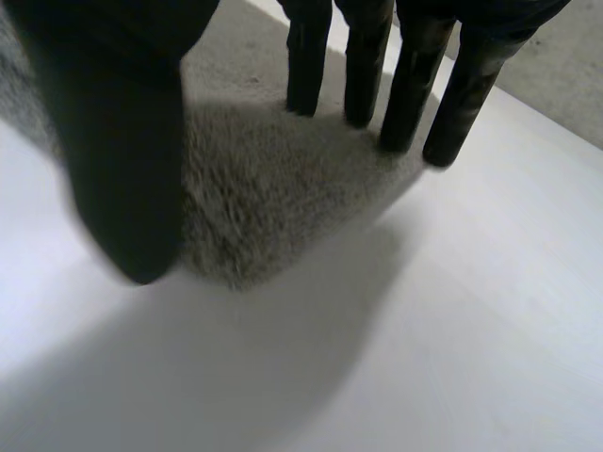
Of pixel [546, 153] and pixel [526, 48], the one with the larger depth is pixel [526, 48].
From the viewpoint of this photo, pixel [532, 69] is 0.568 m away.
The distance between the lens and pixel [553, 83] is 0.559 m.
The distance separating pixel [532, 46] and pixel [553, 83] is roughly 0.064 m.
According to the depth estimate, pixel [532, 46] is 0.557 m from the camera.
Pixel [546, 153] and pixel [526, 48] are 0.213 m apart.
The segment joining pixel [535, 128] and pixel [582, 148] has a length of 0.074 m.
